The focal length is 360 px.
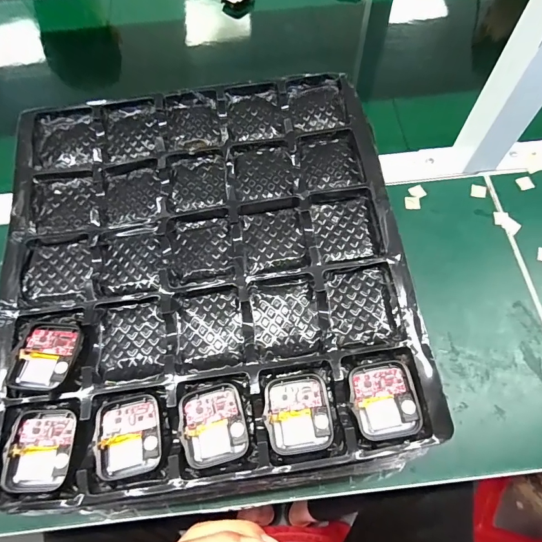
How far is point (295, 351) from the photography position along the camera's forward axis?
0.226m

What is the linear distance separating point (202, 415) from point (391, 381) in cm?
11.5

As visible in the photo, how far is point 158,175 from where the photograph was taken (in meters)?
0.286

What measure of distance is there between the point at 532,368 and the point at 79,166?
42.4 cm

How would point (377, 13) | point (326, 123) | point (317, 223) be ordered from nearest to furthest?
point (317, 223) → point (326, 123) → point (377, 13)

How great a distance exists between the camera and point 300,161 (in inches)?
11.07

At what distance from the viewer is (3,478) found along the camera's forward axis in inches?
7.86

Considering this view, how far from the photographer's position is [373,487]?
28.3 centimetres

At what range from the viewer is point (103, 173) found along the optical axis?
0.289 meters

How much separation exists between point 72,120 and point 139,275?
6.28 inches

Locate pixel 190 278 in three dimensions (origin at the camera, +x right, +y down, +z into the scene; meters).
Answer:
(-0.054, 0.005, 0.244)

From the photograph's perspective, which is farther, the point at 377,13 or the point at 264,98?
the point at 377,13

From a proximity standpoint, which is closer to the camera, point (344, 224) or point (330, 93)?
point (344, 224)

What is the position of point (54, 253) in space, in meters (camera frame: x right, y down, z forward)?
(-0.155, -0.012, 0.266)

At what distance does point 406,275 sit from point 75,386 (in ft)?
0.710

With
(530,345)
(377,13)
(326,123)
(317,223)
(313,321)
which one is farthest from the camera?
(377,13)

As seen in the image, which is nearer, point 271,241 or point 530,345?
point 271,241

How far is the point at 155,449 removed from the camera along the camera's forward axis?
0.202 metres

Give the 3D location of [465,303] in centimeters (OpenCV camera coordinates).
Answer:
(18.7, 3.2, 33.9)

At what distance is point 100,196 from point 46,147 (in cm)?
6.6

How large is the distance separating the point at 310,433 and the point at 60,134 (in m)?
0.303

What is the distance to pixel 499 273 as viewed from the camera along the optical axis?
1.156 ft

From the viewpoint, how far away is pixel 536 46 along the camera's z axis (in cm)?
28.6
